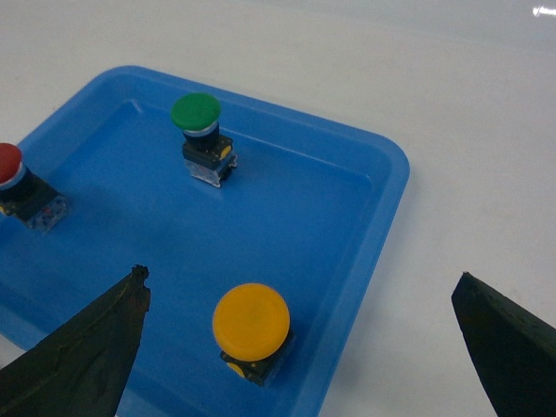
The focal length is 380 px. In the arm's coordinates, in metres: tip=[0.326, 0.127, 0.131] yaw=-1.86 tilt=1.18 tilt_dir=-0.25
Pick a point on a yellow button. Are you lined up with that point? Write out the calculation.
Yellow button: at (251, 320)
Going straight down, the gripper lands at: (308, 393)
Gap right in the picture: about -0.027 m
Gap up in the picture: about 0.024 m
Picture right, in the arm's axes = (cos(yaw), sin(yaw)) = (cos(-1.86), sin(-1.86)) = (-0.285, -0.958)
Picture up, in the arm's axes = (-sin(yaw), cos(yaw)) = (0.958, -0.285)
Move = gap right * picture right + gap up * picture up = -0.027 * (-0.285, -0.958) + 0.024 * (0.958, -0.285) = (0.031, 0.019) m
Target = tip + move = (0.326, 0.127) + (0.031, 0.019) = (0.357, 0.146) m
Distance to move = sqrt(0.031^2 + 0.019^2) = 0.036 m
Lined up (within 0.02 m)? 0.036 >= 0.02, so no
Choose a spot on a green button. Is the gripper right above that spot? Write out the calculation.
Green button: at (195, 111)
Going straight down, the gripper lands at: (308, 393)
Gap right in the picture: about -0.074 m
Gap up in the picture: about 0.180 m
Picture right, in the arm's axes = (cos(yaw), sin(yaw)) = (cos(-1.86), sin(-1.86)) = (-0.285, -0.958)
Picture up, in the arm's axes = (-sin(yaw), cos(yaw)) = (0.958, -0.285)
Move = gap right * picture right + gap up * picture up = -0.074 * (-0.285, -0.958) + 0.180 * (0.958, -0.285) = (0.194, 0.020) m
Target = tip + move = (0.326, 0.127) + (0.194, 0.020) = (0.520, 0.147) m
Distance to move = sqrt(0.194^2 + 0.020^2) = 0.195 m
Lined up (within 0.02 m)? 0.195 >= 0.02, so no
